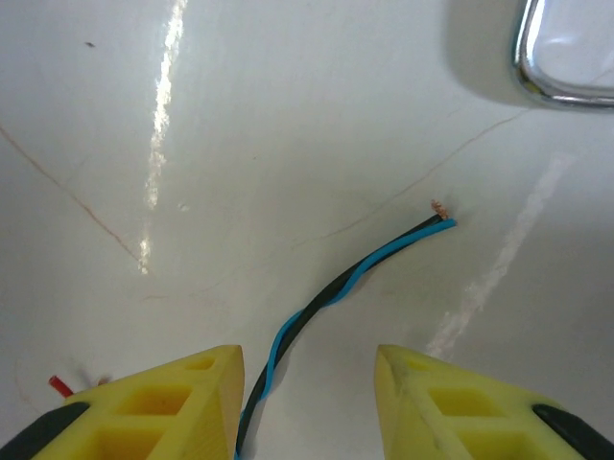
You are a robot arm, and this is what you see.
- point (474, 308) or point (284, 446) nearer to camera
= point (474, 308)
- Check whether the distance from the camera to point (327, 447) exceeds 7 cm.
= yes
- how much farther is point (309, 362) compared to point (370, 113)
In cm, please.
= 3.3
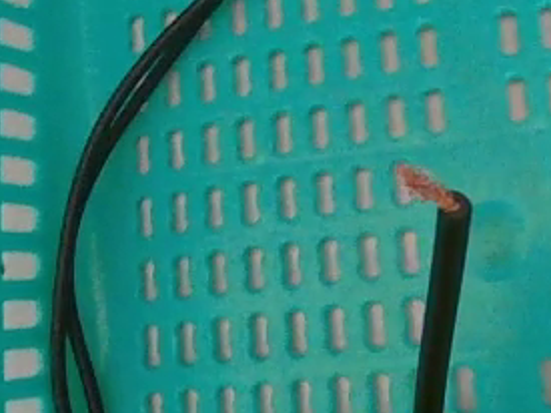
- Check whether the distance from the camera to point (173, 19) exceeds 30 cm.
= no
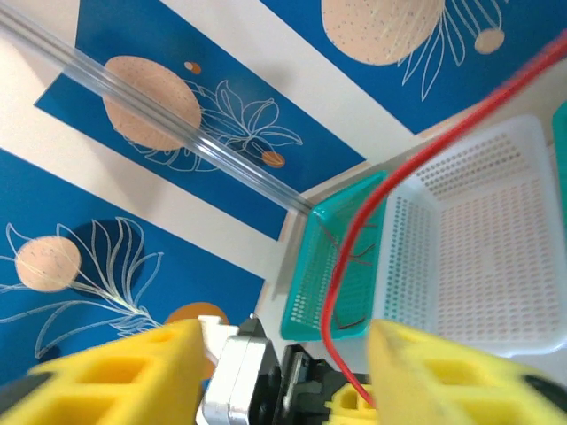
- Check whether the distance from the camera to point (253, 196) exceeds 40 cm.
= yes
